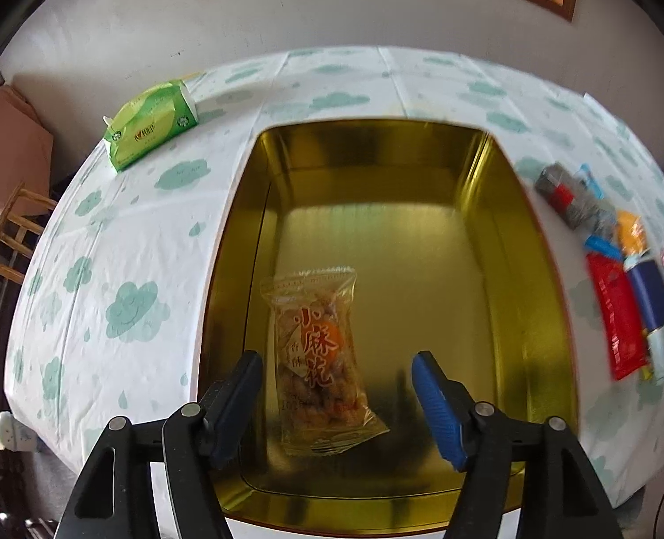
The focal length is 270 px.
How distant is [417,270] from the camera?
0.17 metres

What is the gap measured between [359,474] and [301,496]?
0.04m

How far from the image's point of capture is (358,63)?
1.131 ft

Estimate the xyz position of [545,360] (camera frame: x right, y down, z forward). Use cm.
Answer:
(11.8, 4.9, 11.1)

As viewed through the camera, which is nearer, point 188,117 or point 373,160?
point 373,160

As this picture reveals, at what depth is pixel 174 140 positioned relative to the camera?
28.6 cm

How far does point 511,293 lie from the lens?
0.508 feet

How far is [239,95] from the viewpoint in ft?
1.05

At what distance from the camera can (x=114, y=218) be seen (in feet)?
0.76

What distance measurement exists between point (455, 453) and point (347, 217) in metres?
0.17

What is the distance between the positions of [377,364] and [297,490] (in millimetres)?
89

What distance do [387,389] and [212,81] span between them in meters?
0.54

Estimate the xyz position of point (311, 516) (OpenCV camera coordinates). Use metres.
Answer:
(-0.012, 0.135, 0.104)

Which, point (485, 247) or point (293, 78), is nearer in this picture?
point (485, 247)

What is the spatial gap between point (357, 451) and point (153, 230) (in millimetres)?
243

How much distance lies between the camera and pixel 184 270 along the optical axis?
189 millimetres

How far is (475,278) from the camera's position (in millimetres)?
166

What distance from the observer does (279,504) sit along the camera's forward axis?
109mm

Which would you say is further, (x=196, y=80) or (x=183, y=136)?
(x=196, y=80)

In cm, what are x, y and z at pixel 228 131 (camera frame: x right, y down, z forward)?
(-11.9, -16.1, 27.2)

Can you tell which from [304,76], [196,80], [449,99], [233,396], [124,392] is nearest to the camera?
[233,396]

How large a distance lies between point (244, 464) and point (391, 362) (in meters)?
0.11

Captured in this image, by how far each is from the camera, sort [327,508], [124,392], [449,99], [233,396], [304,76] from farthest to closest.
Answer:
1. [304,76]
2. [449,99]
3. [124,392]
4. [327,508]
5. [233,396]
